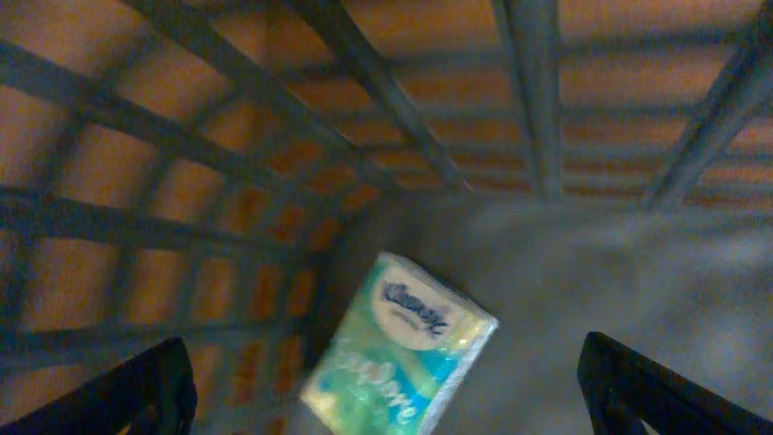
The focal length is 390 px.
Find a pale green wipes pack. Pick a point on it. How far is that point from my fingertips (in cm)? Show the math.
Where the fingertips would meet: pixel (384, 357), depth ≈ 9.5 cm
Pale green wipes pack: pixel (414, 330), depth ≈ 14.9 cm
Forward = object depth - fingertip depth = 14.9 - 9.5 = 5.4 cm
Right of the fingertips ≈ 1.1 cm
Down from the fingertips ≈ 0.9 cm
Distance = √(forward² + right² + down²) = √(5.4² + 1.1² + 0.9²) = 5.6 cm
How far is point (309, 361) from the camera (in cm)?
18.0
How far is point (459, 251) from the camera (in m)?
0.169
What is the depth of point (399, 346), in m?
0.150
